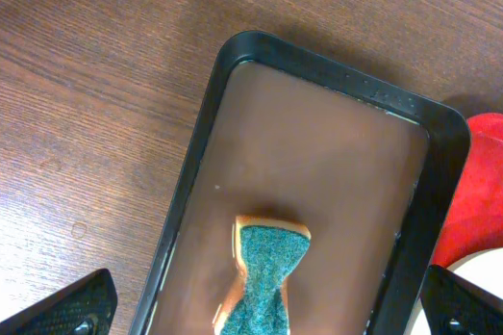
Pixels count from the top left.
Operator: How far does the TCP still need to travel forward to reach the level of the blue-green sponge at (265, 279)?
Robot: About 3.8 in, forward only.
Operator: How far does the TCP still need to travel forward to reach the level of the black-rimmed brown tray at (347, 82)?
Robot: About 6.5 in, forward only.
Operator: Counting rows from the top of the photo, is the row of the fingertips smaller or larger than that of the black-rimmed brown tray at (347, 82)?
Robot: The row number is larger for the fingertips.
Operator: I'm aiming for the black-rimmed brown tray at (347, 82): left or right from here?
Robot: Right, judging by the image.
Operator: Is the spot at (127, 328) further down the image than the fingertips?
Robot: Yes.
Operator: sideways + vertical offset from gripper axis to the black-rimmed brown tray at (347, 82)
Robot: You'd move 2.2 in right and 1.3 in up.
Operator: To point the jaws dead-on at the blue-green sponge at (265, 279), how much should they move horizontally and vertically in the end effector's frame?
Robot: You'd move 0.1 in left and 3.7 in down.
